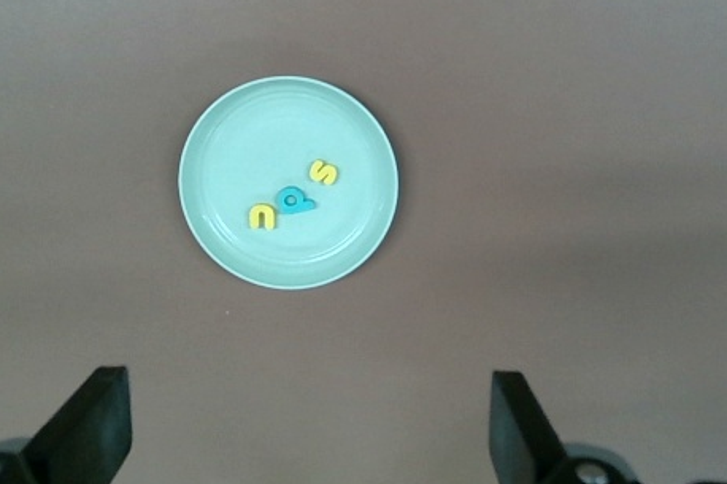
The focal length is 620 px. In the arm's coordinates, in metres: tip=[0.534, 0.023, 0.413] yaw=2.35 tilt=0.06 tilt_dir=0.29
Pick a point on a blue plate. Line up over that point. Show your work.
Blue plate: at (251, 149)
Spot straight below the gripper: (352, 151)
Gap right in the picture ≈ -0.094 m
Gap up in the picture ≈ 0.002 m
Picture right, in the arm's axes = (cos(yaw), sin(yaw)) = (cos(2.35), sin(2.35)) = (-0.703, 0.711)
Picture up, in the arm's axes = (-sin(yaw), cos(yaw)) = (-0.711, -0.703)
Move = gap right × picture right + gap up × picture up = -0.094 × (-0.703, 0.711) + 0.002 × (-0.711, -0.703) = (0.065, -0.068) m
Goal = tip + move = (0.534, 0.023) + (0.065, -0.068) = (0.599, -0.045) m
Distance to move = √(0.065² + (-0.068)²) = 0.094 m
Already lined up (within 0.02 m)? 0.094 ≥ 0.02, so no
